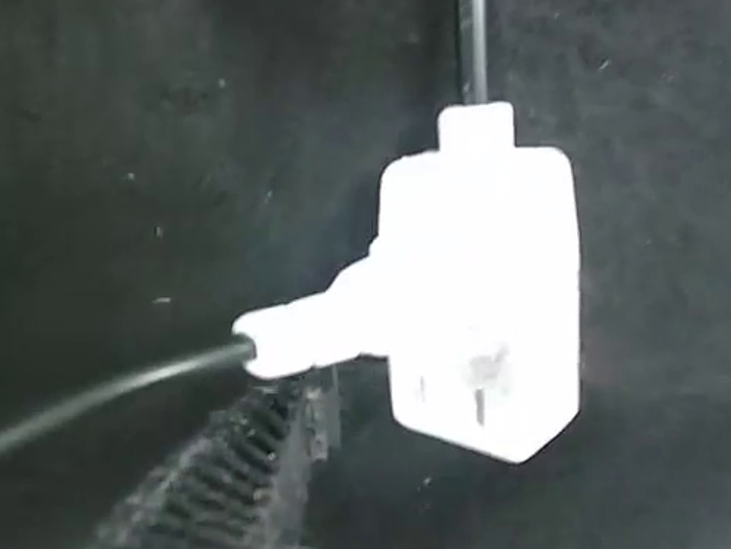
What's the camera's distance to point (252,280)? -> ~129 millimetres
Identify the one closer to the camera: point (407,438) or point (169,70). -> Point (169,70)
Depth to point (352,76), please. -> ~119 millimetres
From this vantage point, how far off is point (310,85)? -> ~119 millimetres
